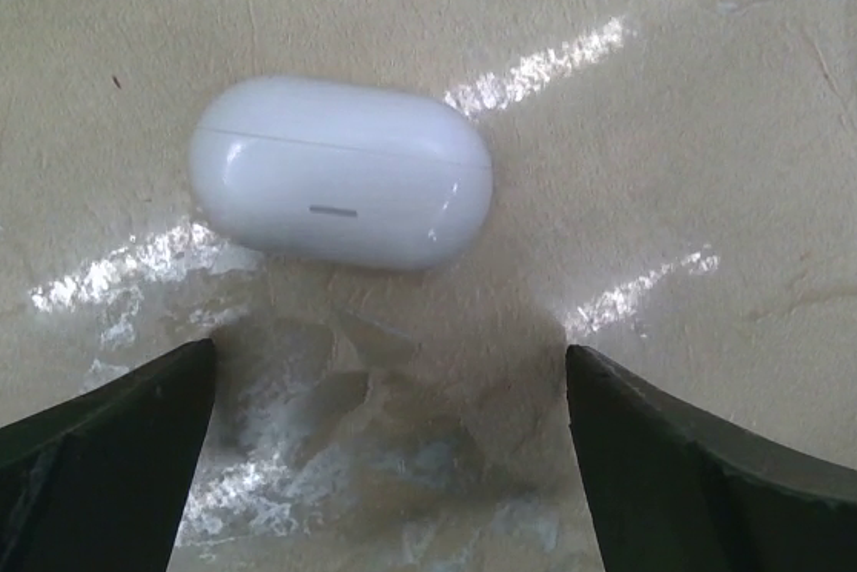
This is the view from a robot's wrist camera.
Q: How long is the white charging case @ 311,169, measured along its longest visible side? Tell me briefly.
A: The estimated length of the white charging case @ 311,169 is 0.065 meters.
